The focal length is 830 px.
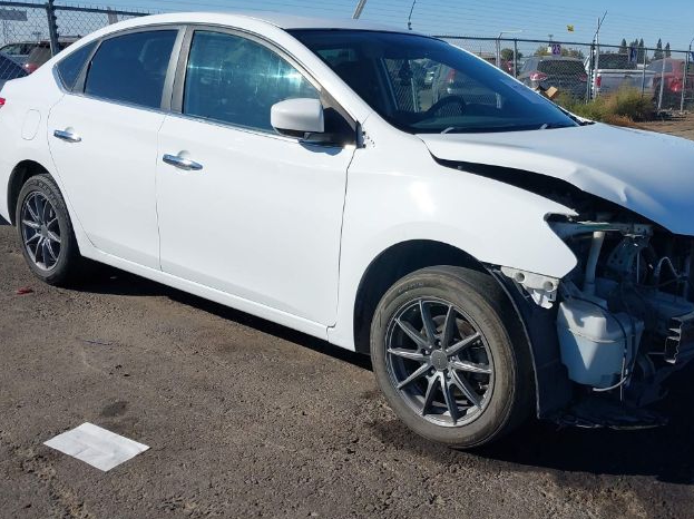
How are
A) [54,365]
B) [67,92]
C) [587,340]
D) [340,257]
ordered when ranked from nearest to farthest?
[587,340] < [340,257] < [54,365] < [67,92]

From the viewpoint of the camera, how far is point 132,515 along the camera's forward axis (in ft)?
10.0

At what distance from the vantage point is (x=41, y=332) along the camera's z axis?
4927 millimetres

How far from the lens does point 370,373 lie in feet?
14.2

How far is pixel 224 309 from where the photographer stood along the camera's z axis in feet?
17.4

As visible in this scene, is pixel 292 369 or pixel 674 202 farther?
pixel 292 369

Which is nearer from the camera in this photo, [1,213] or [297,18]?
[297,18]

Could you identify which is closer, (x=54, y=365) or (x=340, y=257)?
(x=340, y=257)

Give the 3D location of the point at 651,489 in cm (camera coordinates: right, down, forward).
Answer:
(119, 90, 319)

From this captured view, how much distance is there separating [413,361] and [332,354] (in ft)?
3.30

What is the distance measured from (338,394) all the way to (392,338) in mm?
595

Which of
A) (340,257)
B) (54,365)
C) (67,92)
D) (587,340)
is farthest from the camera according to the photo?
(67,92)

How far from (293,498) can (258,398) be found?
94 cm

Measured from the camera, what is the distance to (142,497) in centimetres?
316

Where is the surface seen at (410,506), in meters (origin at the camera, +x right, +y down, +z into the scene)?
(0.24, 0.92, 3.10)

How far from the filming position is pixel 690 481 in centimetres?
325

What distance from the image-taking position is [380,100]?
12.9ft

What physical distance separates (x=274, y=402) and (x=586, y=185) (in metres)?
1.81

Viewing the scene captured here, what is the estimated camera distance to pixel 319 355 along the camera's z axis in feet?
14.9

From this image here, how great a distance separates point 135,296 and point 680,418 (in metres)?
3.48

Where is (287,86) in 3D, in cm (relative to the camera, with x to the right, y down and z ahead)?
(-29, -86, 409)

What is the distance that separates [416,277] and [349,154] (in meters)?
0.69

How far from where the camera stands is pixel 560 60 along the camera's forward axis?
68.3 ft
